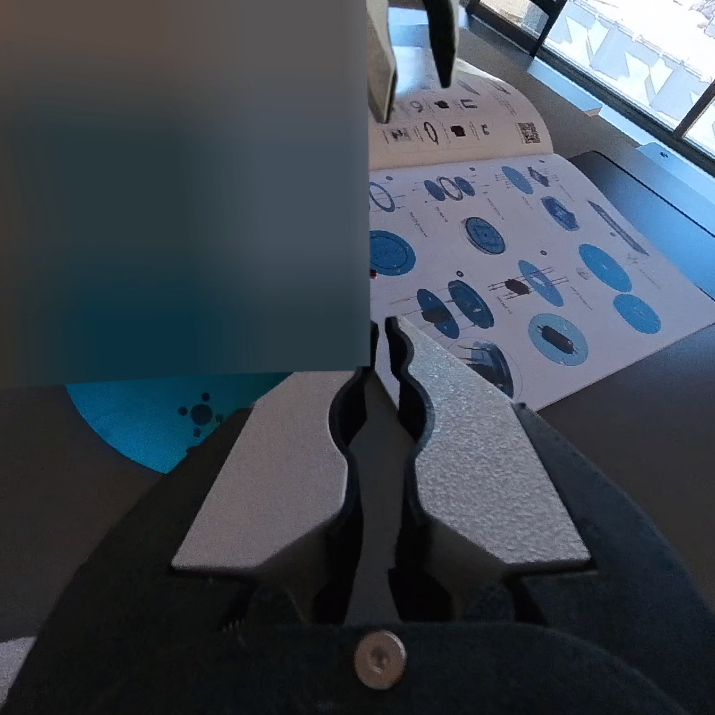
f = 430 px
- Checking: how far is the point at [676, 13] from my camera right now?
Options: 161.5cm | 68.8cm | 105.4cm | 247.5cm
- 247.5cm
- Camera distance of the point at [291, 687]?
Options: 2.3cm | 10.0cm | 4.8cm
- 4.8cm
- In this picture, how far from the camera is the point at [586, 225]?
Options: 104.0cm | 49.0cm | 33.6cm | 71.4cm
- 33.6cm
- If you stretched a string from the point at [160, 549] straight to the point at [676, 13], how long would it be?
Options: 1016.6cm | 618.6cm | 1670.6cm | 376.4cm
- 376.4cm
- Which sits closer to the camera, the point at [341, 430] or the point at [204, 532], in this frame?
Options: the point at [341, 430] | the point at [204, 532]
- the point at [204, 532]
